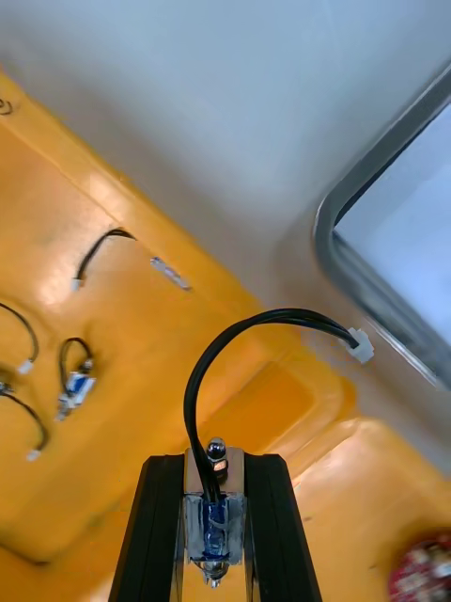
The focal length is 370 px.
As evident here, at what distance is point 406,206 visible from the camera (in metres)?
0.229

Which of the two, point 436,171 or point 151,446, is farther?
point 151,446

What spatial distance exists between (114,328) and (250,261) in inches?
4.10

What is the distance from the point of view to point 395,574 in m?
0.315

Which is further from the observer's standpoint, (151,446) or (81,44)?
(151,446)

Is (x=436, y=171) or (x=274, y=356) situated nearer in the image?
(x=274, y=356)

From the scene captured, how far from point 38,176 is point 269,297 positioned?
0.542 feet

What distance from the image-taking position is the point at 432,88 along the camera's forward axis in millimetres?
207

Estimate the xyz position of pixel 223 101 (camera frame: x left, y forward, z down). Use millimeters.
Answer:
(-4, 214, -111)

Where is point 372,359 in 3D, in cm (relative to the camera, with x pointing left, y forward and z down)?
(-11.3, 26.6, 4.9)

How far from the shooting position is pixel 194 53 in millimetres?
206

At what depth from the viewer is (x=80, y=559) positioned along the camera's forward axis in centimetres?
29.6

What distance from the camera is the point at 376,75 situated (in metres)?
0.209

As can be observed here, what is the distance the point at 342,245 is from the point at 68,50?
198mm

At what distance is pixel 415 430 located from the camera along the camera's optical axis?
0.941ft

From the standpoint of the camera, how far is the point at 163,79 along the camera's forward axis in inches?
8.30

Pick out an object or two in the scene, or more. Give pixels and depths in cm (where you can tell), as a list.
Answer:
- tray [323,220]: 20.6 cm
- black cable [272,316]

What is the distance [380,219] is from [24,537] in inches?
15.10
